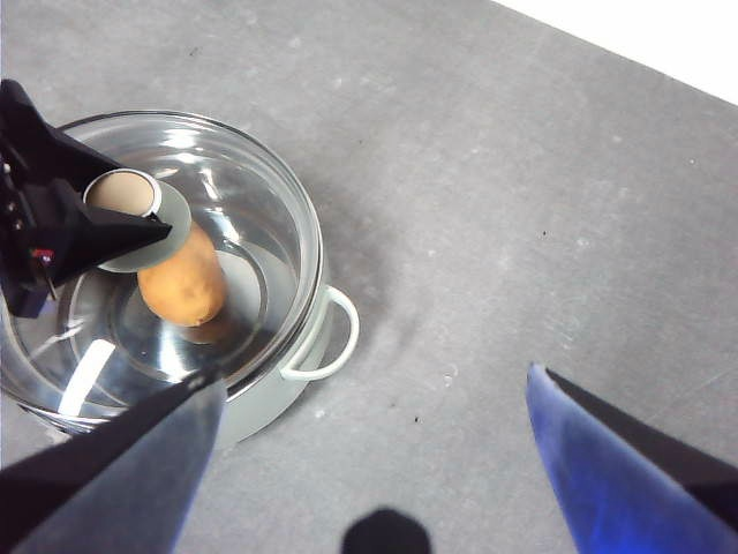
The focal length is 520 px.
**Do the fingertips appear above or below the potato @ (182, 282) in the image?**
below

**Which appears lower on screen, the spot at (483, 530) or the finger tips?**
the spot at (483, 530)

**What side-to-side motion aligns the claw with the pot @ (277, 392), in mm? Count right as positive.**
-73

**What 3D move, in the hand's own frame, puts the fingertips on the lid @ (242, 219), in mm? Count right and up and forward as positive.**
[-117, -46, 324]

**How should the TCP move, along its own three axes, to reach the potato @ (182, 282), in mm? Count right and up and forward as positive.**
[-147, -75, 250]

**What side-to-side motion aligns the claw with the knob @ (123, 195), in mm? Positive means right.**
-155

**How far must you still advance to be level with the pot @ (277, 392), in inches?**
8.2

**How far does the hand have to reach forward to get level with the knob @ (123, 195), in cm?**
20.1

